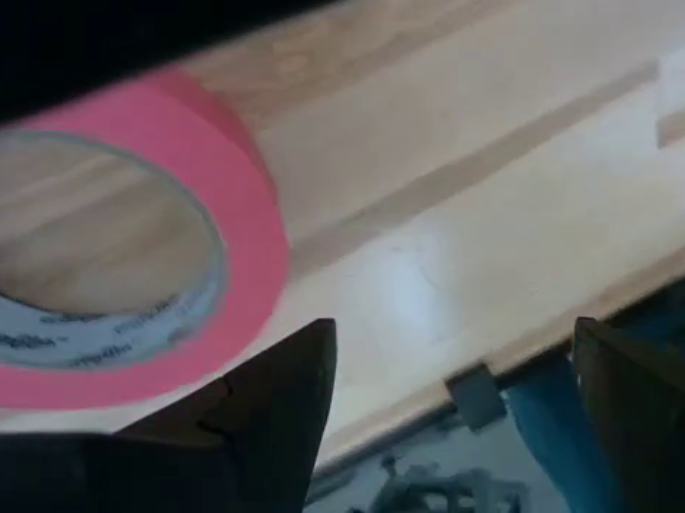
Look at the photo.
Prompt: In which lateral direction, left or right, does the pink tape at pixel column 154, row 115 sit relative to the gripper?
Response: Left.

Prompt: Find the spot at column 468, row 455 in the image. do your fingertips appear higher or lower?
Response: Higher.

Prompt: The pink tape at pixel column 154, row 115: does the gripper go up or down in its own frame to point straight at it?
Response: Up.

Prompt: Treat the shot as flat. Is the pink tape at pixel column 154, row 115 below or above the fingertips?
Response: Above.

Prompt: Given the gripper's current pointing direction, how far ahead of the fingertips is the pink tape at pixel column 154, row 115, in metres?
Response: 0.026 m.

